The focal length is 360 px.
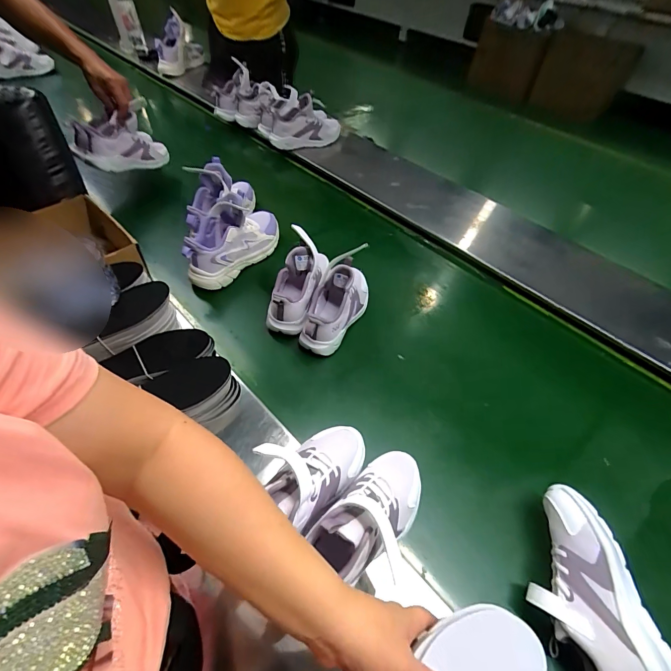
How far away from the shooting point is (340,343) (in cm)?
63.7

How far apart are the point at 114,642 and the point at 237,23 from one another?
1.49 meters

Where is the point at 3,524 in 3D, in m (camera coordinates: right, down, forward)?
(-0.139, 0.079, 0.148)

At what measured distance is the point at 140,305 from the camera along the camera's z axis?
21.69 inches

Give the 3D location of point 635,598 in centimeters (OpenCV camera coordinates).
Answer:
(31.6, 27.7, 37.4)

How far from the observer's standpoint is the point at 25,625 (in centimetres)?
15.3

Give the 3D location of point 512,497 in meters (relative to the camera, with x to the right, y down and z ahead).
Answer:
(0.249, 0.227, 0.500)

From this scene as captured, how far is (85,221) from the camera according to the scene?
68.6cm

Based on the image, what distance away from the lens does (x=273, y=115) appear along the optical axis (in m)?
0.94

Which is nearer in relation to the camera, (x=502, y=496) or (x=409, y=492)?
(x=409, y=492)

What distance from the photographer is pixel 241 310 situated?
27.07 inches

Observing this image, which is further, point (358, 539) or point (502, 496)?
point (502, 496)

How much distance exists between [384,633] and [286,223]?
1055mm

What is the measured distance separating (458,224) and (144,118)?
4.370 feet

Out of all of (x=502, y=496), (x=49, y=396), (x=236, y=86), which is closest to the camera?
(x=49, y=396)

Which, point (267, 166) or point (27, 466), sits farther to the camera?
point (267, 166)

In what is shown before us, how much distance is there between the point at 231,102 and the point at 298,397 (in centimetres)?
94.7

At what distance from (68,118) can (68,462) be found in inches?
73.86

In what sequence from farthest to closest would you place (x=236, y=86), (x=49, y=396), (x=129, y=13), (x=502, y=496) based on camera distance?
(x=129, y=13) → (x=236, y=86) → (x=502, y=496) → (x=49, y=396)

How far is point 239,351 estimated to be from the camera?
0.66 m

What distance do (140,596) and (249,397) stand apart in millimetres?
301

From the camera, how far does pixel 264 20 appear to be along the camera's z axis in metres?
0.97

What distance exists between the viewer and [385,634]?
0.838 feet
